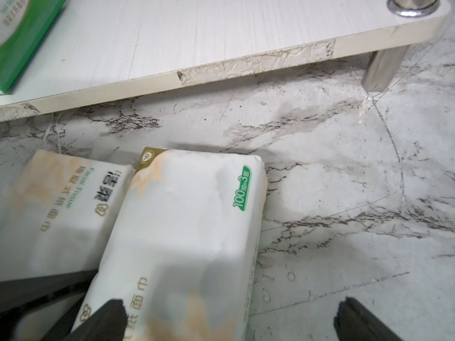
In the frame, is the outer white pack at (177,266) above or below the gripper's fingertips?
In the frame, the outer white pack at (177,266) is above the gripper's fingertips.
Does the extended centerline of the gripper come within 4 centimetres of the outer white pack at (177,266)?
yep
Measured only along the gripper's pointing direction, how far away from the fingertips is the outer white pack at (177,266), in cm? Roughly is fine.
3 centimetres along the approach axis.
